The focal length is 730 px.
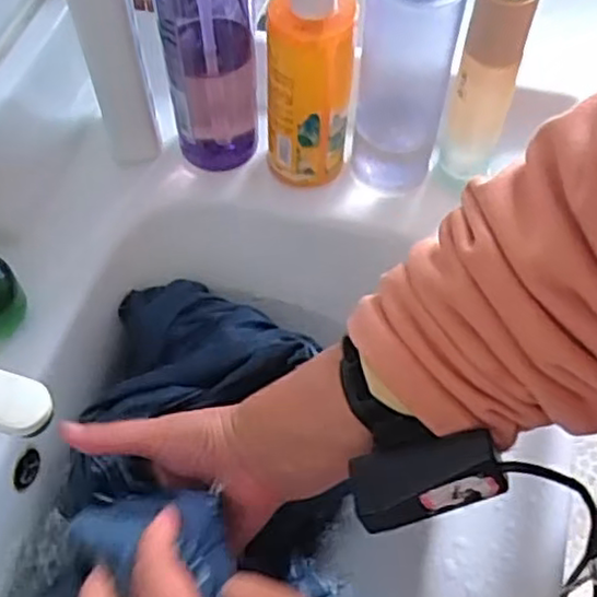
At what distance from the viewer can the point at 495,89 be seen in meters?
0.513

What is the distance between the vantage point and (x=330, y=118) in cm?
53.9

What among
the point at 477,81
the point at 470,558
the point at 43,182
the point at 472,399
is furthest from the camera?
the point at 43,182

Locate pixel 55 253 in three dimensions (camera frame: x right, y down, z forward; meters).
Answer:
(-0.191, -0.036, 0.560)

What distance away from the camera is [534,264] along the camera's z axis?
309 millimetres

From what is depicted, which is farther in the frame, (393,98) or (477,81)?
(393,98)

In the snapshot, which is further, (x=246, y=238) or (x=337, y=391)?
(x=246, y=238)

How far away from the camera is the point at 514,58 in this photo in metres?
0.483

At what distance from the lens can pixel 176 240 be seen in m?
0.589

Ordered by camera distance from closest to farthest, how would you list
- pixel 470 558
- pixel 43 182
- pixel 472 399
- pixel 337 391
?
pixel 472 399
pixel 337 391
pixel 470 558
pixel 43 182

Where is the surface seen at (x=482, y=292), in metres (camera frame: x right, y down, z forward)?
(0.080, -0.003, 0.325)

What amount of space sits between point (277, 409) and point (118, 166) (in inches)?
11.78

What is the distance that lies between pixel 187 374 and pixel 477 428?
234mm

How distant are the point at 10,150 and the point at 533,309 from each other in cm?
42.6

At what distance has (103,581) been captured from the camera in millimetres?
326

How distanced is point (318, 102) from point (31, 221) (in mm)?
235

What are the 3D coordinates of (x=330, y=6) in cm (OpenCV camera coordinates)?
(2.0, -19.1, 47.7)

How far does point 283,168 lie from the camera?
584mm

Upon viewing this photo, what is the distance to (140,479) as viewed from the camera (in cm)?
48.7

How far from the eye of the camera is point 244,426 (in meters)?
0.413

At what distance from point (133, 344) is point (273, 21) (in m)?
0.259

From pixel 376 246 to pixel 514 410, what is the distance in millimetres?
259
